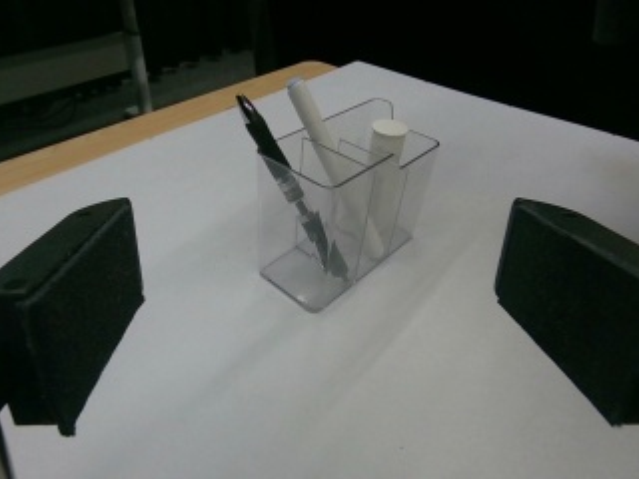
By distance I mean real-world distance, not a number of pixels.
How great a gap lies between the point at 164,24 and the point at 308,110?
240.8cm

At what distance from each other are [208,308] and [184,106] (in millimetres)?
391

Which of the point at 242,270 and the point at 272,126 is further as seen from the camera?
the point at 272,126

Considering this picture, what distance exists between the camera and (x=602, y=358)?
0.258ft

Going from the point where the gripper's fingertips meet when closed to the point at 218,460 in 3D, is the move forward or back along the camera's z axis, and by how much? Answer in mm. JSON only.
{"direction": "forward", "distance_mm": 109}

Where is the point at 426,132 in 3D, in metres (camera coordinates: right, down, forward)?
(0.126, -0.127, 0.525)

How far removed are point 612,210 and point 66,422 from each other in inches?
18.65

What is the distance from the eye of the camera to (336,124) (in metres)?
0.312

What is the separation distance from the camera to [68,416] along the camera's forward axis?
0.219ft

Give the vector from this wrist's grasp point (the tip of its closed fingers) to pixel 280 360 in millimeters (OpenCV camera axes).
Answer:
(-21, 79, 159)

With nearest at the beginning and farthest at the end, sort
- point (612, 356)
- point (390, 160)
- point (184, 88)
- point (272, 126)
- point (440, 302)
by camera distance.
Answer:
point (612, 356)
point (390, 160)
point (440, 302)
point (272, 126)
point (184, 88)

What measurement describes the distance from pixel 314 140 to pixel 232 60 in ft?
8.588

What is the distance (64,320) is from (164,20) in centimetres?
261.5

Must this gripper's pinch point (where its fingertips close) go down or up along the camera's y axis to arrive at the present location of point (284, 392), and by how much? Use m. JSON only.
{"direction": "down", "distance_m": 0.093}

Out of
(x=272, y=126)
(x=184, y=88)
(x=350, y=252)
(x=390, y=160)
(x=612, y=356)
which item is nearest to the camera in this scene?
(x=612, y=356)

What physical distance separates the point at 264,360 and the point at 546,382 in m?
0.171

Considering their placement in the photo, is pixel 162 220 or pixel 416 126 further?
pixel 416 126

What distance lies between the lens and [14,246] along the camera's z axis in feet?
1.062

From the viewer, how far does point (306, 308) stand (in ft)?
0.979

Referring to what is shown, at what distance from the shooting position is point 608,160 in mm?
496

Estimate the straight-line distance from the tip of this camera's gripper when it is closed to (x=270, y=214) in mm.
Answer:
173

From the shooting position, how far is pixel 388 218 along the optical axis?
0.309 meters

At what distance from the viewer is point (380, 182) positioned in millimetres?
270

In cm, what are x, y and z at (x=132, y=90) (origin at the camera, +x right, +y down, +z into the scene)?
(-99.4, -79.3, 223.2)

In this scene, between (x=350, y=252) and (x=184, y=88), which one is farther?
(x=184, y=88)

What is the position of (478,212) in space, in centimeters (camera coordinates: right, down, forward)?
(14.3, -2.5, 40.5)

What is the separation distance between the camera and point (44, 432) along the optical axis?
21.8 centimetres
